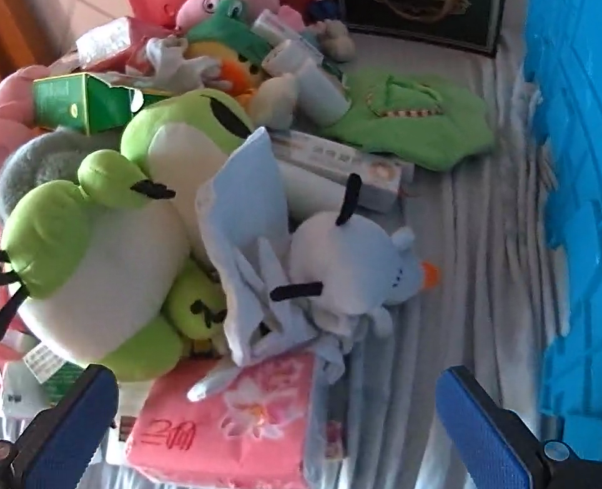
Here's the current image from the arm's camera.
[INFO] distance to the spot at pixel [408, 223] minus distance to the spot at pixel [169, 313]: 12 centimeters
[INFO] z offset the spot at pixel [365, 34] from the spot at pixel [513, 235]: 25 centimeters
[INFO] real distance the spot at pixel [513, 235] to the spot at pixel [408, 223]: 9 centimeters
